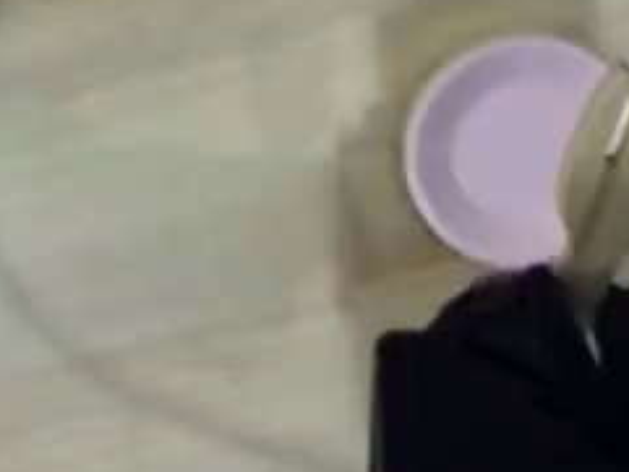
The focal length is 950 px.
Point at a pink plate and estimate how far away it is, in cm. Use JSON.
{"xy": [502, 103], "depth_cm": 32.1}
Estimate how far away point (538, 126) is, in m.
0.323
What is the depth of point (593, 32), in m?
0.321
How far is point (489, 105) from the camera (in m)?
0.321
